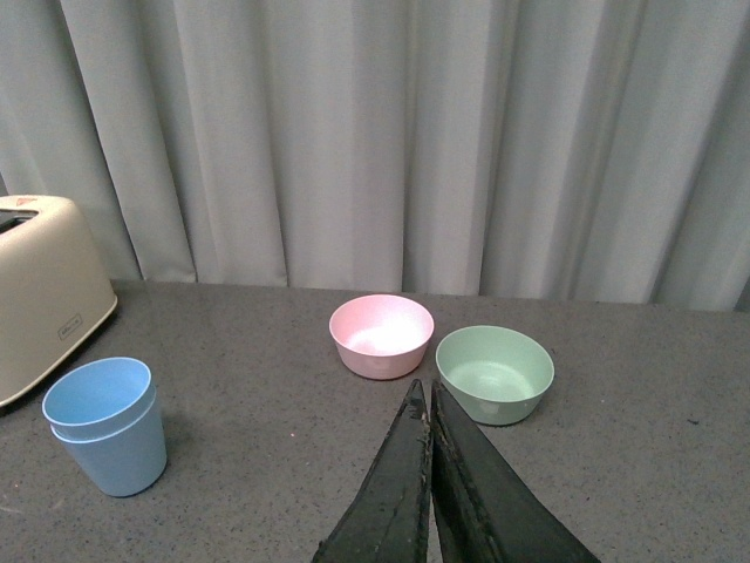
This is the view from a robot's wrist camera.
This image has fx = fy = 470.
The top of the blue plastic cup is 100 mm above the tabletop.
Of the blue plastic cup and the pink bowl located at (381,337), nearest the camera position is the blue plastic cup.
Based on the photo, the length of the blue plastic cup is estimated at 115 mm.
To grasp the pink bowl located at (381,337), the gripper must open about 113 mm.
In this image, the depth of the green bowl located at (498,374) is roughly 525 mm.
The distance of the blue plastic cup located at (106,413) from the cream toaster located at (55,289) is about 210 mm.
